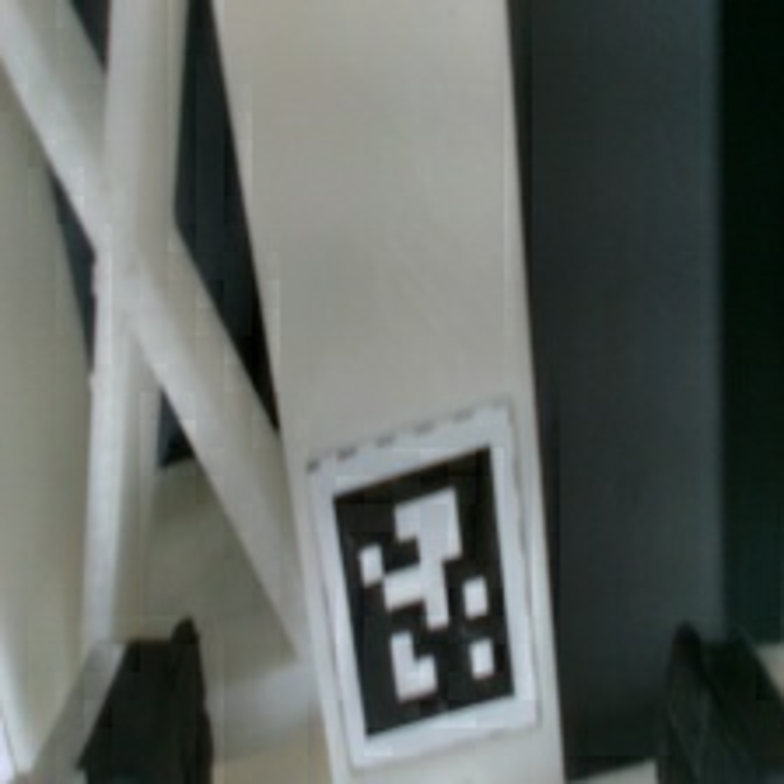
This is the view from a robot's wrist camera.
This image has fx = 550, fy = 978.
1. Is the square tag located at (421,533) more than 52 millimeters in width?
no
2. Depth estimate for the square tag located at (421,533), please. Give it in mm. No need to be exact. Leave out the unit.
69
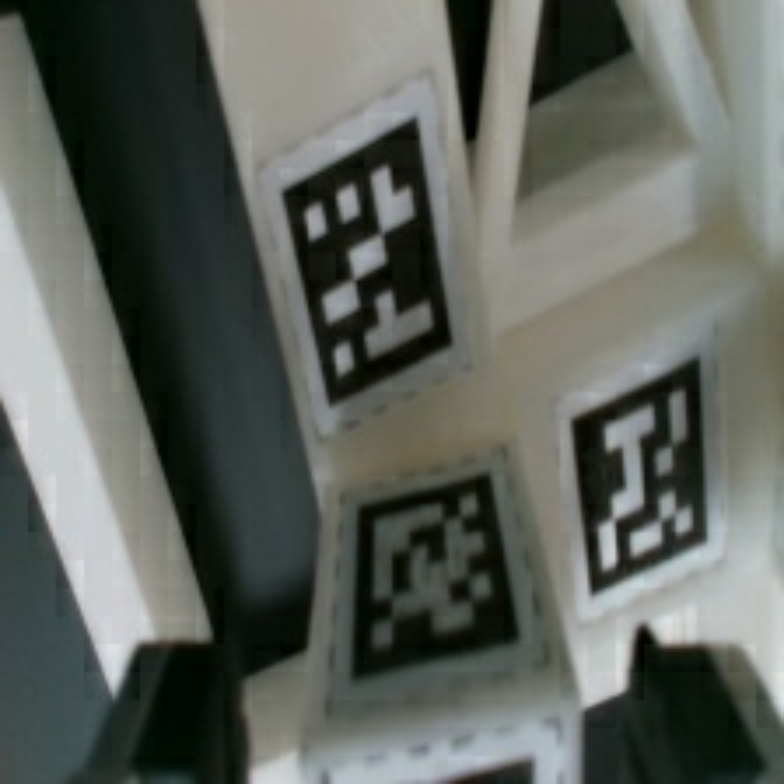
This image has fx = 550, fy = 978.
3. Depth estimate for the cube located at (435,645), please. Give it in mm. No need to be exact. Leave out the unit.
66
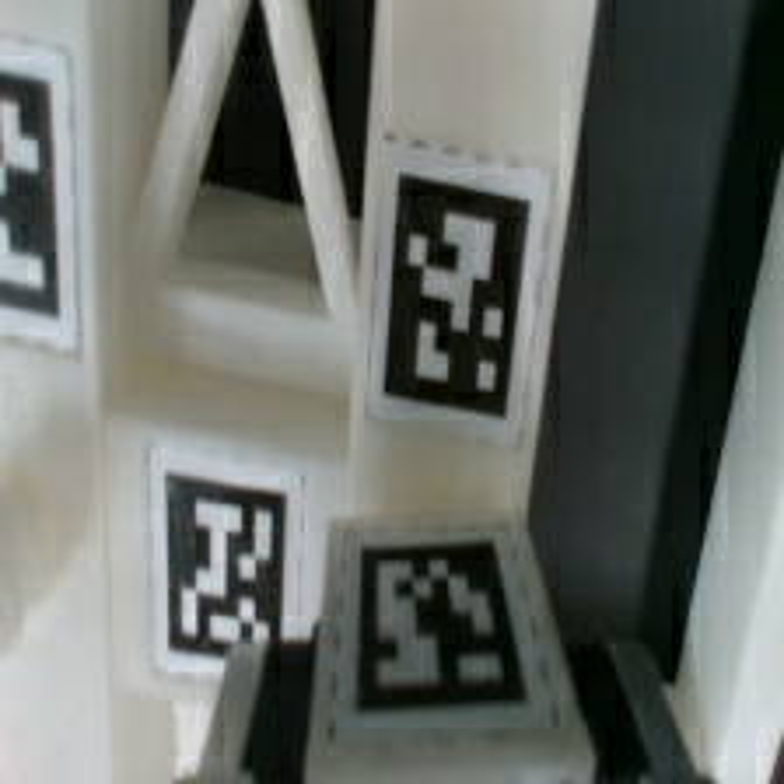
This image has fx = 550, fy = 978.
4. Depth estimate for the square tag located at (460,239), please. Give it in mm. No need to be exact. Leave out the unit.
76
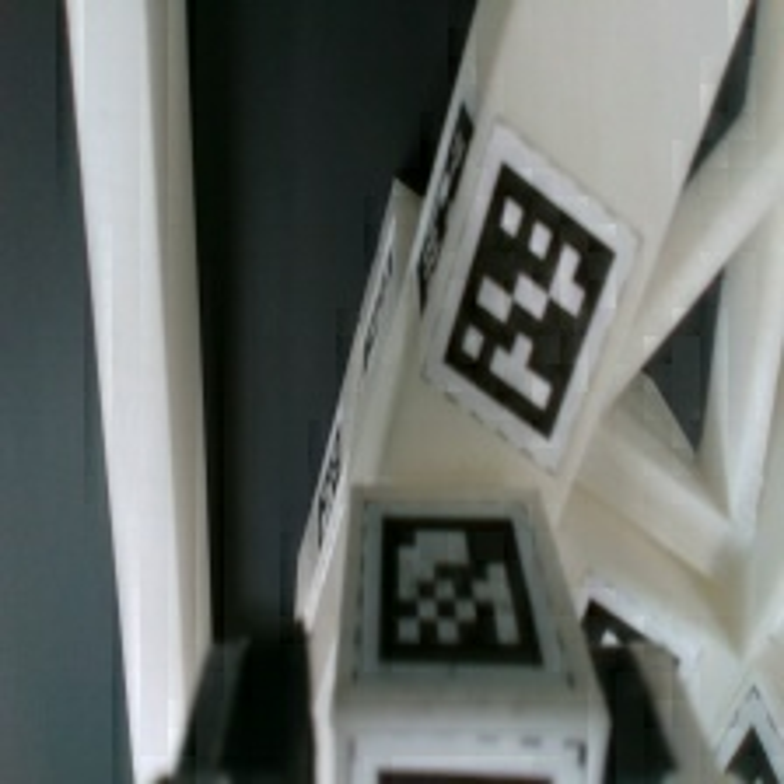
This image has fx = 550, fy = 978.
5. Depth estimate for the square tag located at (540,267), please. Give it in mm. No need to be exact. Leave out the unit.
83
